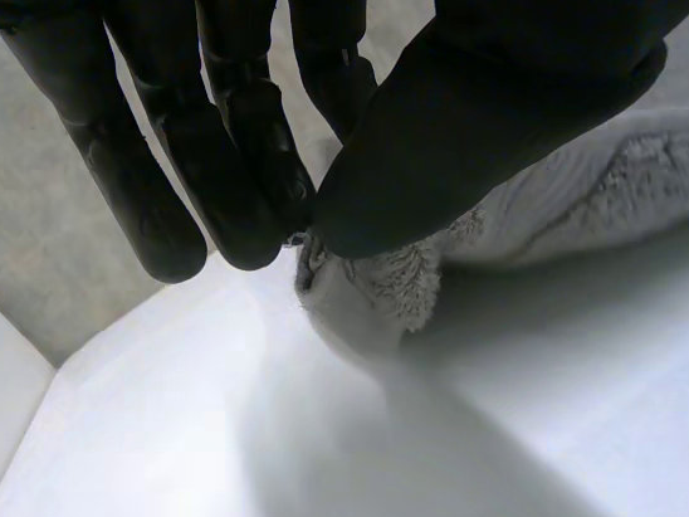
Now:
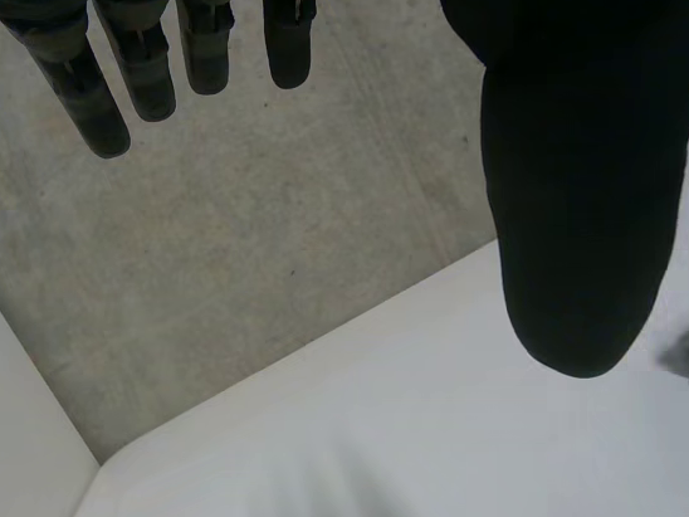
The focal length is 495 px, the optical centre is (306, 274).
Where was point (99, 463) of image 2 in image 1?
[55, 368]
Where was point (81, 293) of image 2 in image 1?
out of view
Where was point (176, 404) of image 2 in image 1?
[129, 298]
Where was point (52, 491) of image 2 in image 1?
[4, 395]
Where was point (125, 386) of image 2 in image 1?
[69, 285]
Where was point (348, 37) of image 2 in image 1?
out of view
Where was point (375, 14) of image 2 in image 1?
out of view
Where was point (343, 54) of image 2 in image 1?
out of view
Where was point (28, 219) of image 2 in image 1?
out of view
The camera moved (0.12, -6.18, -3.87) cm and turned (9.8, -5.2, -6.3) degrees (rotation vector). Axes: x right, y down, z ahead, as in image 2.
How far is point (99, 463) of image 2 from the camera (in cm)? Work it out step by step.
Same point in image 1: (55, 368)
Lens distortion: small
Without the rotation = (55, 368) rotated by (-9.8, 5.2, 6.3) degrees = (87, 427)
Parallax in y = 427 - 463 = -36 px
Pixels from centre = 427 - 274 = 153 px
Depth = (focal length × move down - pixels from centre × move ahead) / parallax = (495 × (-6.18) - 153 × (-3.87)) / (-36) = (-3059.1 - (-592.11)) / (-36) = -2466.99 / (-36) = 68.5 cm
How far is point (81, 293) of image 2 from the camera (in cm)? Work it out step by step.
Same point in image 1: out of view, so can't triangulate
Depth ≈ 65.4 cm
